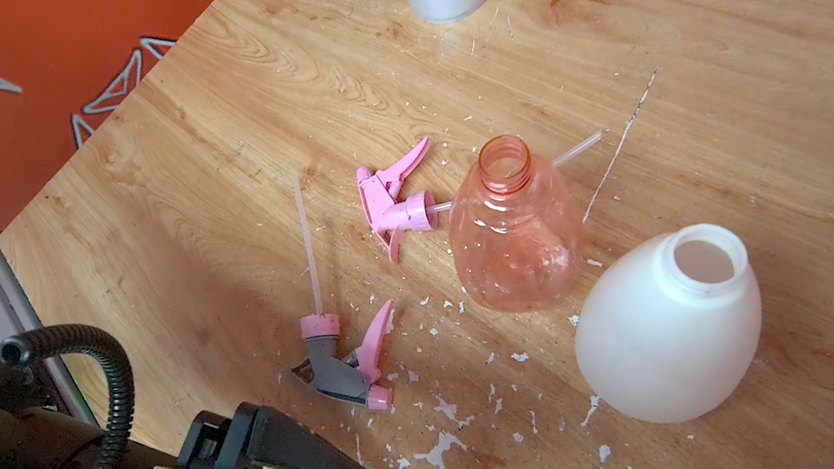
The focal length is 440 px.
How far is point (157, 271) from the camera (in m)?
0.451
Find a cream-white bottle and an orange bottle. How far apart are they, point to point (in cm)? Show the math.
Cream-white bottle: at (672, 309), depth ~ 17.7 cm
Orange bottle: at (513, 215), depth ~ 24.0 cm
Gap across the image ~ 6.1 cm
Depth gap = 24.0 - 17.7 = 6.3 cm
Distance = sqrt(gap across the image**2 + depth gap**2) = sqrt(6.1**2 + 6.3**2) = 8.8 cm
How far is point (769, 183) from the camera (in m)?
0.308
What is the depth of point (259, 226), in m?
0.432
